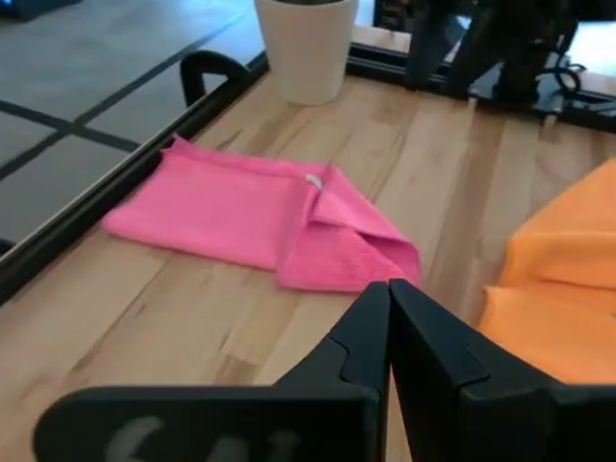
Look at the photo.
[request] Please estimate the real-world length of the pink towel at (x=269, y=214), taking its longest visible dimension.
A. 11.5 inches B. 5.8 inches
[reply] A
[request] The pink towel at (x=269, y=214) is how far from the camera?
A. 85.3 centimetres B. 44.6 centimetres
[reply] B
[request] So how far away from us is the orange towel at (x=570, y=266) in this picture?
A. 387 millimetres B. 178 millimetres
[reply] A
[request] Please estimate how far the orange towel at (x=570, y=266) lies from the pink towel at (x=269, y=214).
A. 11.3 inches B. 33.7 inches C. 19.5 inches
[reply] A
